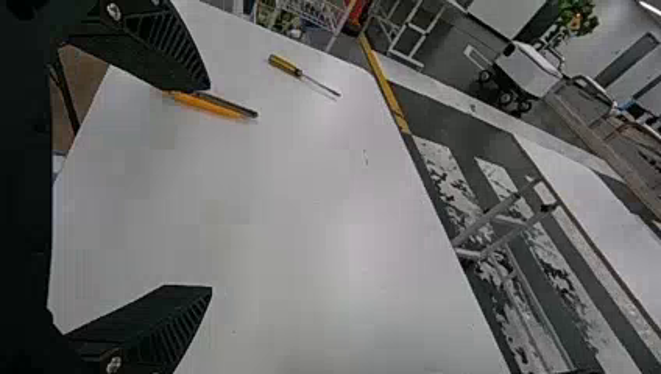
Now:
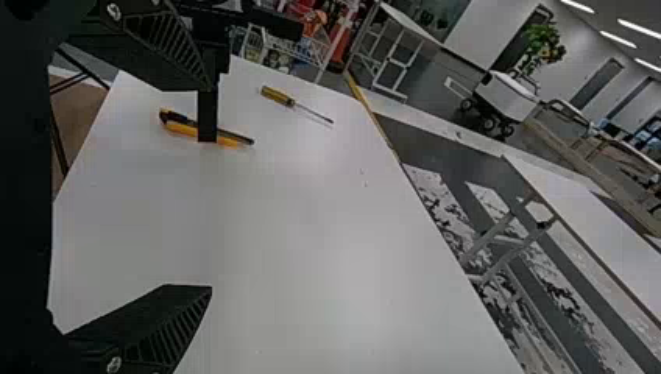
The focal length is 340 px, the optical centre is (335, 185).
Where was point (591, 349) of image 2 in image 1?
[580, 329]
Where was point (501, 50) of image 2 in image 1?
[529, 19]
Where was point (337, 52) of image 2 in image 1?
[354, 13]
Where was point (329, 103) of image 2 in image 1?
[337, 75]
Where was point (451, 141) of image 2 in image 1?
[465, 114]
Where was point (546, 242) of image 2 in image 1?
[550, 223]
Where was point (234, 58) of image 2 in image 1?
[244, 22]
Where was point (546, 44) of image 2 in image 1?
[578, 14]
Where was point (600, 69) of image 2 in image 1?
[634, 44]
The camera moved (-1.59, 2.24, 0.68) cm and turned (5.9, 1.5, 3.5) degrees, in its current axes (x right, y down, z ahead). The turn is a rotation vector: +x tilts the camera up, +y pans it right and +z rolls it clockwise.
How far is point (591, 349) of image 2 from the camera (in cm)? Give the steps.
Same point in image 1: (580, 329)
Lens distortion: small
Corrected for the turn = (580, 329) rotated by (-5.9, -1.5, -3.5) degrees = (588, 353)
Parallax in y = 353 − 349 = 4 px, too small to triangulate
Depth ≈ 194.4 cm
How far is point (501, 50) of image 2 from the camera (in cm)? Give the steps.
Same point in image 1: (529, 19)
Lens distortion: small
Corrected for the turn = (529, 19) rotated by (-5.9, -1.5, -3.5) degrees = (500, 52)
Parallax in y = 52 − 50 = 2 px, too small to triangulate
Depth ≈ 674.1 cm
